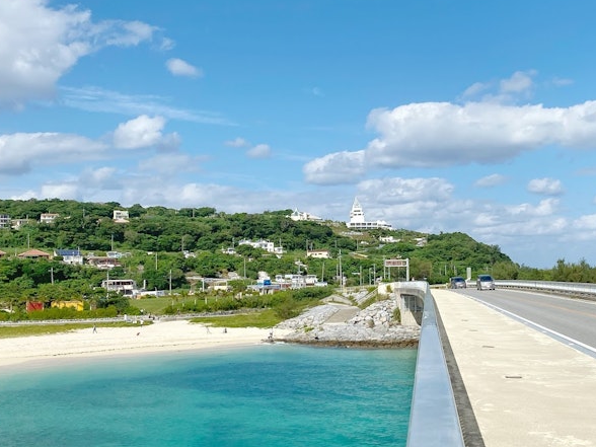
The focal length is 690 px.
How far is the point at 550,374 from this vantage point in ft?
37.6

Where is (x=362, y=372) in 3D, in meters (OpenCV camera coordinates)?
(3.87, 8.96, 40.65)

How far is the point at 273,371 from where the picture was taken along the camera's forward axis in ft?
144

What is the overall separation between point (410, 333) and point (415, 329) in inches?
78.4

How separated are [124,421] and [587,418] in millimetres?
24283

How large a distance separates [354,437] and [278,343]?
42.0m

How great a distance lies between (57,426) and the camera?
92.7 ft

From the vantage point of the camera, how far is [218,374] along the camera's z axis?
145 ft

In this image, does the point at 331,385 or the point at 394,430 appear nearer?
the point at 394,430

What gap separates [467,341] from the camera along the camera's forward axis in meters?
17.9

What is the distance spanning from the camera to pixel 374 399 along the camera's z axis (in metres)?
30.4

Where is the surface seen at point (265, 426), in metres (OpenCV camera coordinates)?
(-1.20, 7.65, 25.88)

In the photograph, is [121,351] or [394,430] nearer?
[394,430]

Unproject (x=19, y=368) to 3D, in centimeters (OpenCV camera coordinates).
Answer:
(-1961, 1042, 5110)

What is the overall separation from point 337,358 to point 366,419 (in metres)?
23.9

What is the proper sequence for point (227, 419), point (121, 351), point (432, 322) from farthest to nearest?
point (121, 351) > point (227, 419) > point (432, 322)

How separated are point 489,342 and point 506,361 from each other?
415 centimetres

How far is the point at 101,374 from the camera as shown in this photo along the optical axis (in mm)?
46475

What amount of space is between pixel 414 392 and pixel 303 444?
16.0 m

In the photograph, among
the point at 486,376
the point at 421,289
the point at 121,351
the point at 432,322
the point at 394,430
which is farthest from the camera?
the point at 121,351

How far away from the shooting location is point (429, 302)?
26.7 m

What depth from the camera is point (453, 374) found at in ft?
38.1

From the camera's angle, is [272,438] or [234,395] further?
[234,395]
